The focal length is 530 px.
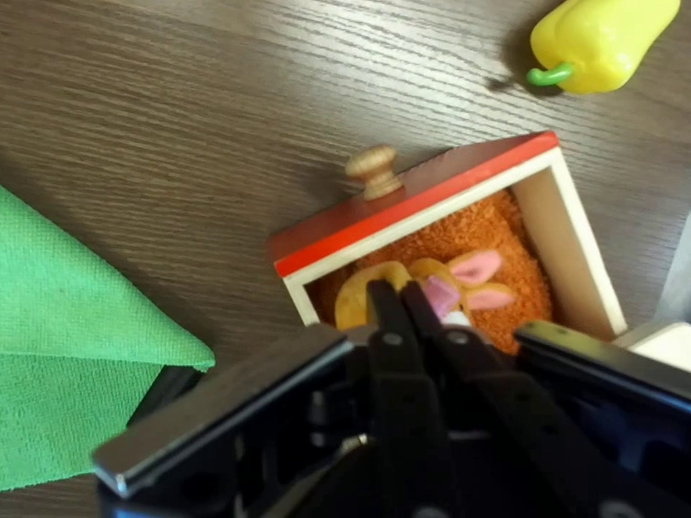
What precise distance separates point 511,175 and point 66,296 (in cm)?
22.5

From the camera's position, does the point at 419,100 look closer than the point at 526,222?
No

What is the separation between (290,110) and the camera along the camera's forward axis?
0.918ft

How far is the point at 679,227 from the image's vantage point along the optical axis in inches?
13.30

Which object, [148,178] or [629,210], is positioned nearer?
[148,178]

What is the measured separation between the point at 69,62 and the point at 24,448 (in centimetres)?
21.2

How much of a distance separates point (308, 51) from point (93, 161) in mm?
125

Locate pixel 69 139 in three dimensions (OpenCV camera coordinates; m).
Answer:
(-0.141, -0.061, 0.262)

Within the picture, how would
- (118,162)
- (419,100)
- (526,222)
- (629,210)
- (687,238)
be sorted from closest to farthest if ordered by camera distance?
(526,222) < (118,162) < (419,100) < (629,210) < (687,238)

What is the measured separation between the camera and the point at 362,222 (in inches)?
7.88

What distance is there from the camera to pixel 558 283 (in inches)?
9.59

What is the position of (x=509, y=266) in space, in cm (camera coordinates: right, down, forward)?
(7.2, 0.3, 23.9)

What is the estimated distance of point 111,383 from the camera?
29.1cm

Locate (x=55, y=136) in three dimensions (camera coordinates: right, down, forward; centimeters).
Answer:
(-14.7, -6.3, 26.1)

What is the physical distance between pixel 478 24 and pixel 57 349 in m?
0.286

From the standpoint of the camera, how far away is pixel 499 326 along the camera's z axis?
0.242 m

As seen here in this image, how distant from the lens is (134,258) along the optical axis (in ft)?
0.925

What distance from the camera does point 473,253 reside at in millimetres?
228

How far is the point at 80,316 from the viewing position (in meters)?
0.274

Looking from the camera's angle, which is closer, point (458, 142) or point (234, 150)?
point (234, 150)

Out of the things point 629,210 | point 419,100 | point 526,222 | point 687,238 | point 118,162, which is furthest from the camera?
point 687,238

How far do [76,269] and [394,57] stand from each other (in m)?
0.201

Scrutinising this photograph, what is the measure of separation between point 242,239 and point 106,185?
0.076m
